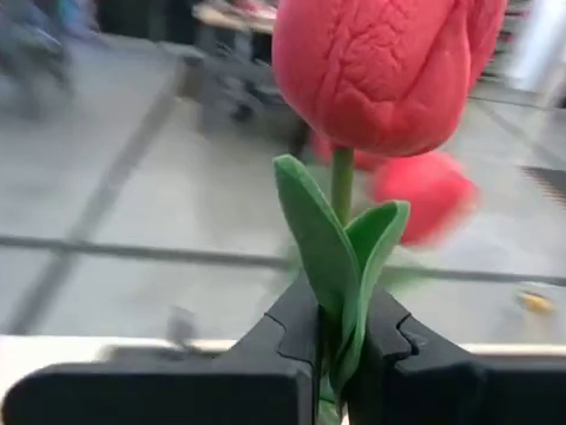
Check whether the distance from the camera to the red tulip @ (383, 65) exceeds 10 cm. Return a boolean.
false

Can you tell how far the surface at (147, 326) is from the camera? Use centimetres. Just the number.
145.2

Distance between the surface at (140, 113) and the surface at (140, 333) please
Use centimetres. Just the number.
212.0

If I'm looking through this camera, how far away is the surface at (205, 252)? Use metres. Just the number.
1.843

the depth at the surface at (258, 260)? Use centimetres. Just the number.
184.4

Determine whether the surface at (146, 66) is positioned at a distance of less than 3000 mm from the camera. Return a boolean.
false

